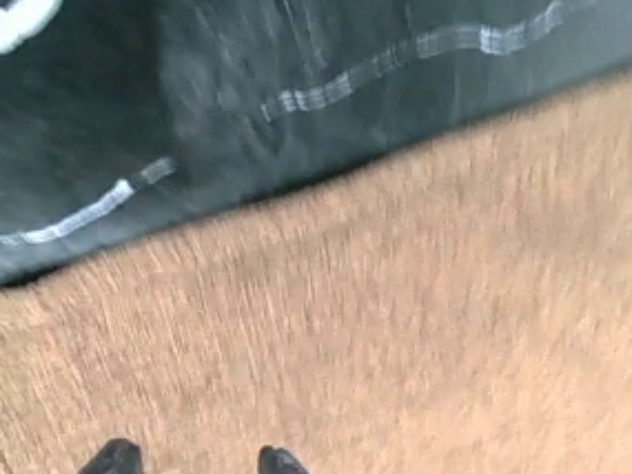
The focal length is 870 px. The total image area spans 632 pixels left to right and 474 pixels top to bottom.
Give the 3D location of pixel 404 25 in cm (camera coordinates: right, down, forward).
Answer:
(1.8, -4.3, 18.8)

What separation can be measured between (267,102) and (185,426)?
0.283 ft

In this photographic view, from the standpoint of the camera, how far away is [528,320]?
23.5 cm

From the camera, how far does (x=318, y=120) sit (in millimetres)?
192

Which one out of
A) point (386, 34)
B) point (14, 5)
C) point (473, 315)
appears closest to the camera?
point (14, 5)

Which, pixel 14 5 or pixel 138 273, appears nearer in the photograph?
pixel 14 5

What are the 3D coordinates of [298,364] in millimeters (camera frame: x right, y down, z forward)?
(-5, 33, 219)

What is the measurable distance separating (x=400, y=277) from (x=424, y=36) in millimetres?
58

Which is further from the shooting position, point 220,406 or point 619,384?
point 619,384

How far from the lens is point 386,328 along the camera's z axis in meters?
0.223

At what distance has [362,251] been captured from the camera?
21.0 cm

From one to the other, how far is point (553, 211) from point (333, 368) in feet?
0.217

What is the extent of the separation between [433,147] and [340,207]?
0.025 meters

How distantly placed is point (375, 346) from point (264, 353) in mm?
30

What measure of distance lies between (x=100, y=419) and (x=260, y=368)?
42 mm

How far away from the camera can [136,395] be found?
0.687 ft

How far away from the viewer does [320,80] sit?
0.188 m

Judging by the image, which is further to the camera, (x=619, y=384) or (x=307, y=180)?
(x=619, y=384)

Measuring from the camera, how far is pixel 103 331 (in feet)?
0.652

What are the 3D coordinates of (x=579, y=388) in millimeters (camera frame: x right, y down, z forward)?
(75, 44, 252)

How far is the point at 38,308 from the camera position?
0.627 feet

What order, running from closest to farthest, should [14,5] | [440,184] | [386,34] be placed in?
1. [14,5]
2. [386,34]
3. [440,184]

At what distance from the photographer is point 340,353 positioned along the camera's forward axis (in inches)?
8.73
